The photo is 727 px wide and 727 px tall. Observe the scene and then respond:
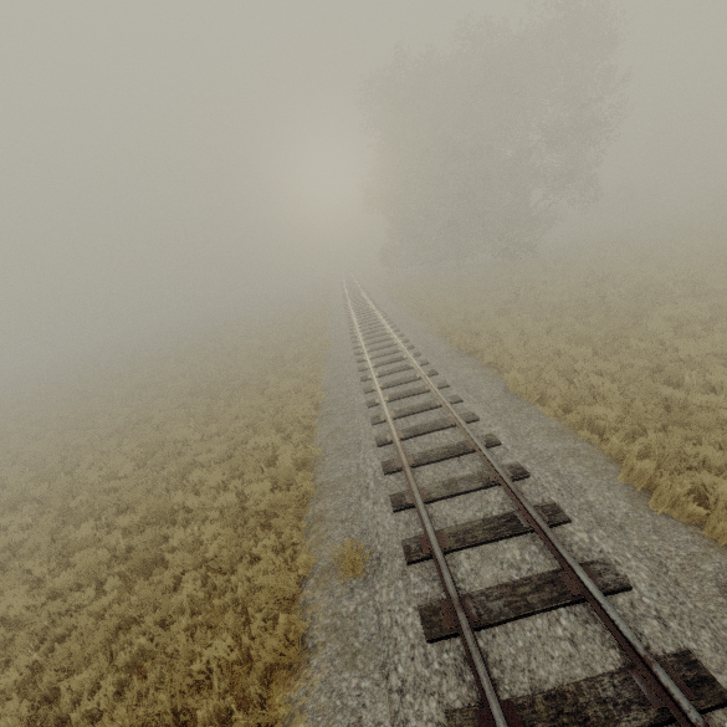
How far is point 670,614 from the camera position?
4.38 meters

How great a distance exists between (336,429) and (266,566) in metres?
4.78

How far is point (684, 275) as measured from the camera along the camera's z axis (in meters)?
17.7

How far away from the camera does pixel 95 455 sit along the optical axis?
14.6 m

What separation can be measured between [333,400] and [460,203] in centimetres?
2237

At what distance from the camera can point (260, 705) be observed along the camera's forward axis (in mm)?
5161

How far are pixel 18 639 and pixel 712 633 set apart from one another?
993 cm

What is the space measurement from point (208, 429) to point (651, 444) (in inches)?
504

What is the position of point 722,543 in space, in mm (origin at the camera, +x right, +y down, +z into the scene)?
(4671, 2349, 5269)

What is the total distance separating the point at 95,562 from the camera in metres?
8.21

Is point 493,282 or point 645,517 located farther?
point 493,282

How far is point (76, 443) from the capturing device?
643 inches

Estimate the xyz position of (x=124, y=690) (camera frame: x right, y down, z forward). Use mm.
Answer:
(-3389, 4638, 5546)

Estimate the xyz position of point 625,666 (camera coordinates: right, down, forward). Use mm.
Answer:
(2584, 2995, 3967)

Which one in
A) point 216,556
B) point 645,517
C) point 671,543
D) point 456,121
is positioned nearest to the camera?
point 671,543

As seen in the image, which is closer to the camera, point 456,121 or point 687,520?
point 687,520

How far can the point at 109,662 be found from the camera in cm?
623

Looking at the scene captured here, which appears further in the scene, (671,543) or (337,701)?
(671,543)

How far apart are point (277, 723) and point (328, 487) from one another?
420 cm

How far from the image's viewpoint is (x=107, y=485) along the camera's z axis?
1180 cm

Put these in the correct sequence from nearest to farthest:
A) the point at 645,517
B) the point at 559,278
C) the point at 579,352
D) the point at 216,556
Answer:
the point at 645,517 < the point at 216,556 < the point at 579,352 < the point at 559,278

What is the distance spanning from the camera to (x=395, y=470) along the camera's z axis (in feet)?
26.9
